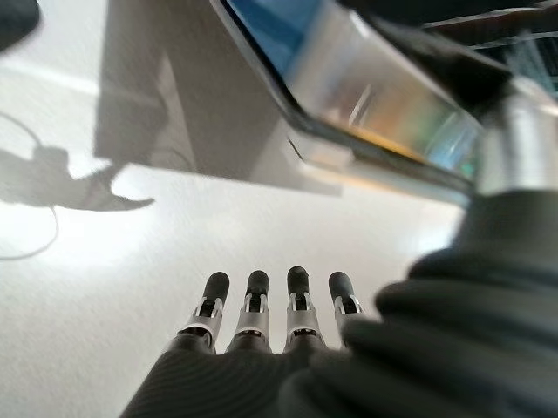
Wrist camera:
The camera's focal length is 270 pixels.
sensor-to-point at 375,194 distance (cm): 87.2
